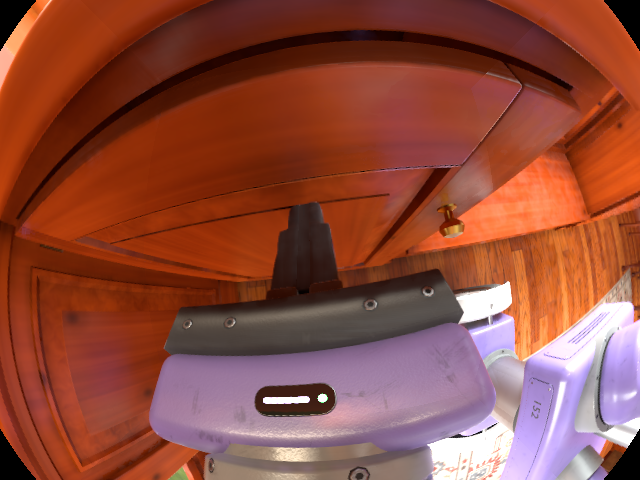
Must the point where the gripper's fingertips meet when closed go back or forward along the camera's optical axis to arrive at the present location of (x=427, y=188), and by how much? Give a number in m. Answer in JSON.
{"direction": "forward", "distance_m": 0.026}

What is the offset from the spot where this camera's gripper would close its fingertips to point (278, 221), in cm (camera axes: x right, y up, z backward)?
(-3.1, 0.4, -5.3)

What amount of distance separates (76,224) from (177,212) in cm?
11.5

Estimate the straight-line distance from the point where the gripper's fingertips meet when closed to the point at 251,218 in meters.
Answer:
0.064

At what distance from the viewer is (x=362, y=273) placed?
33.84 inches

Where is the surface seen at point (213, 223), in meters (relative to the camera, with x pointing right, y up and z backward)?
(-0.097, 0.015, -0.187)

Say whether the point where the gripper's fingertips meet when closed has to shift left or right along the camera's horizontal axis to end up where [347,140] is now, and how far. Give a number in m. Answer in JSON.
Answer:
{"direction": "right", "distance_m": 0.021}

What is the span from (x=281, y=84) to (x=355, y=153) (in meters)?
0.058

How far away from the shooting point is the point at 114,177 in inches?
3.38

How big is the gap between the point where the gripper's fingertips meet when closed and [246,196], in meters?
0.053

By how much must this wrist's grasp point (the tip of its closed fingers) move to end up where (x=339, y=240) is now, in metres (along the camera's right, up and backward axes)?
(0.035, -0.013, -0.161)

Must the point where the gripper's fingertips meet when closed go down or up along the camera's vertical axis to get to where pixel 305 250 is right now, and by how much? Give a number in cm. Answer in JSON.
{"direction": "down", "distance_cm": 1.8}

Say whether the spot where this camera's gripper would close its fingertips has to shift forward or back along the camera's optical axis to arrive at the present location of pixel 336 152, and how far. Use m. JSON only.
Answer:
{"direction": "back", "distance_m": 0.044}

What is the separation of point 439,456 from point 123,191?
1.391 meters

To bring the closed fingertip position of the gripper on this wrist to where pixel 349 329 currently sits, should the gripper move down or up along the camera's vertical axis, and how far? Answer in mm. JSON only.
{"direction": "down", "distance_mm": 36}

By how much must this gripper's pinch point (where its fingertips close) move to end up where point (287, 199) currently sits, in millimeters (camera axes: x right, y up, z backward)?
(-17, 19, -18)

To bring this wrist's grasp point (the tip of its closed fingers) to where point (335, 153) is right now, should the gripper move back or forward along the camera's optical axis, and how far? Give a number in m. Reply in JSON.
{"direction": "back", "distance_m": 0.043}

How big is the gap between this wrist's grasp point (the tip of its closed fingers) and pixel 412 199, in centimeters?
12.5

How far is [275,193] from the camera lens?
0.536 ft

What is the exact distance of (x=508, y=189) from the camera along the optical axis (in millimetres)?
589
